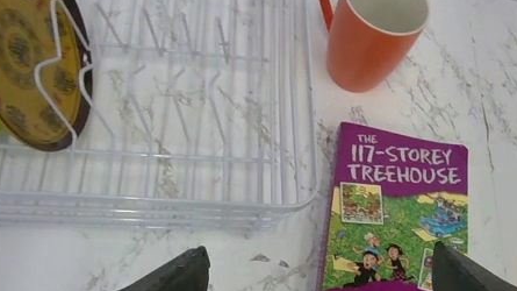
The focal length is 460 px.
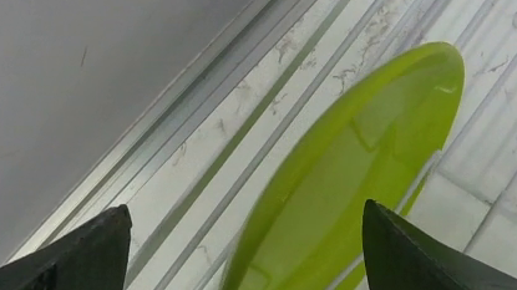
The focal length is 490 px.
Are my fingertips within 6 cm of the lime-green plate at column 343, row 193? yes
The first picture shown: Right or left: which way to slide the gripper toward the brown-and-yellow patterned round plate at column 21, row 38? To line up with the brown-and-yellow patterned round plate at column 21, row 38, the gripper must shift left.
